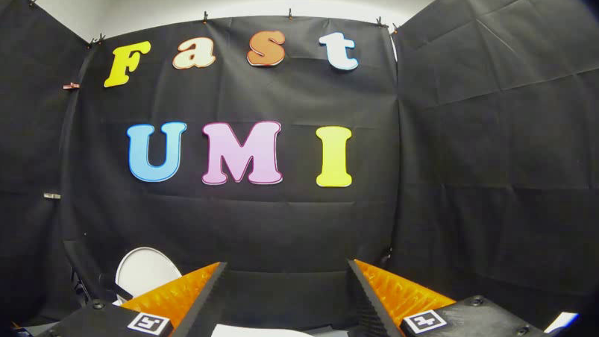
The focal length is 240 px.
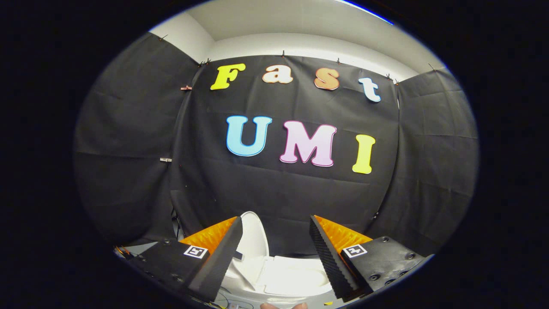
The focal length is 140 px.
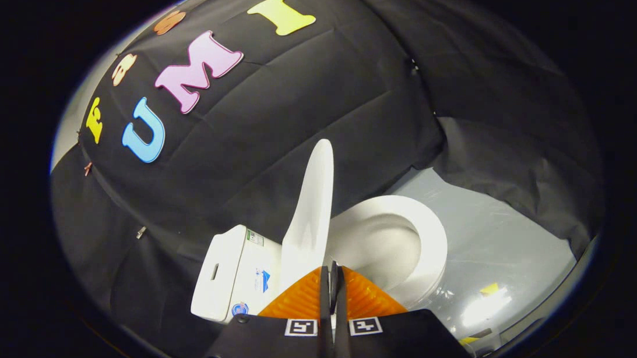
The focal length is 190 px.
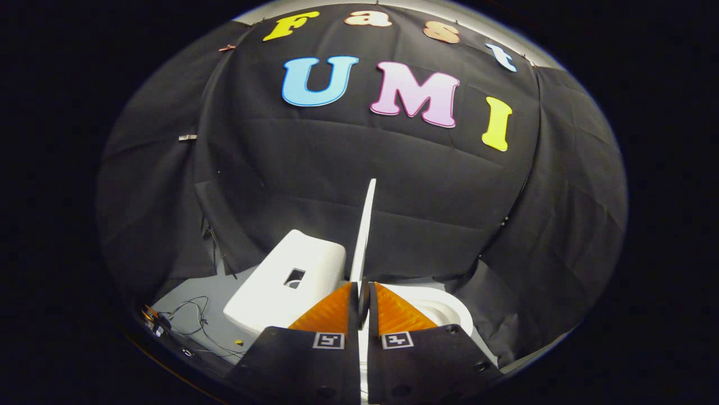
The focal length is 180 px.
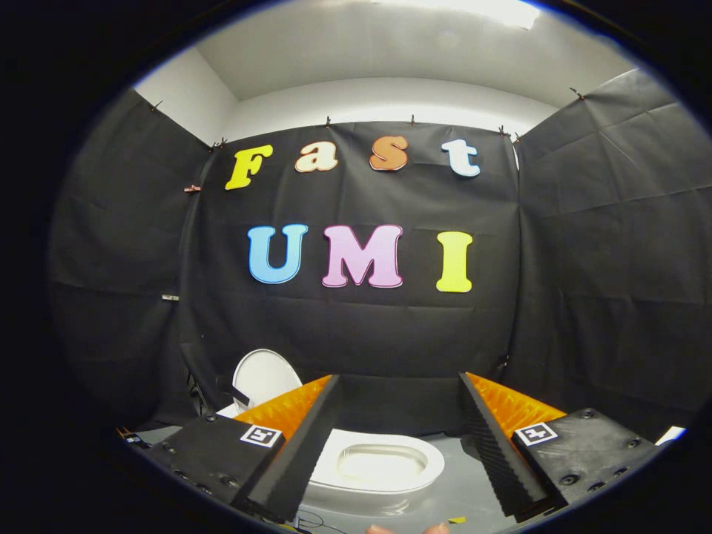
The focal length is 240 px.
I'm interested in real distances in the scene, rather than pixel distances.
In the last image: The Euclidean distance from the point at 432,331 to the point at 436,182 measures 86cm.
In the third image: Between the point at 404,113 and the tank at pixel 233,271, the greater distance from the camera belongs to the point at 404,113.
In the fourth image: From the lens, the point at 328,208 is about 95cm away.
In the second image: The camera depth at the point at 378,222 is 83cm.
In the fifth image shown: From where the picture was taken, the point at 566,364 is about 59cm away.
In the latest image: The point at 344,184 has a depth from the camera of 120cm.
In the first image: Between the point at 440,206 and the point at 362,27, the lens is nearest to the point at 440,206.
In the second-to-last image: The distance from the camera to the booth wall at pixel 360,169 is 84cm.
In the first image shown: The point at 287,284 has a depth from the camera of 110cm.
